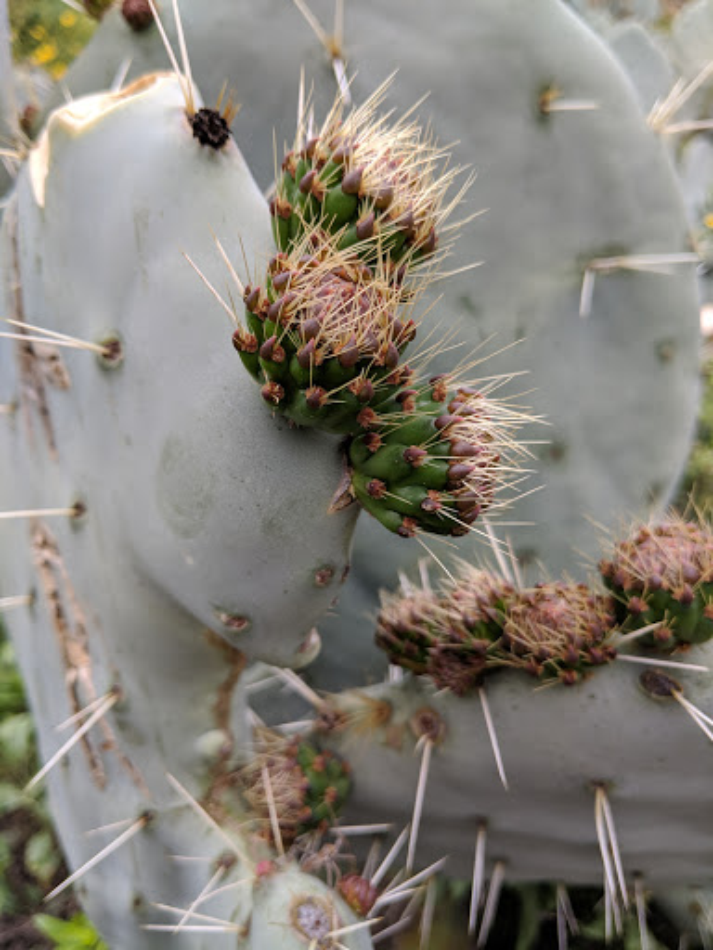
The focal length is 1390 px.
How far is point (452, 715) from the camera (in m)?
0.450
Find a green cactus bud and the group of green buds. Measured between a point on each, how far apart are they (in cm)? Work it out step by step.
Green cactus bud: at (327, 336), depth ≈ 31.6 cm
Group of green buds: at (370, 325), depth ≈ 31.9 cm
Difference across the image ≈ 1.0 cm
Depth difference = 31.9 - 31.6 = 0.3 cm
Straight-line distance = sqrt(difference across the image^2 + depth difference^2) = sqrt(1.0^2 + 0.3^2) = 1.0 cm
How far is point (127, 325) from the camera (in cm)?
36.6
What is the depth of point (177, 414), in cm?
35.9
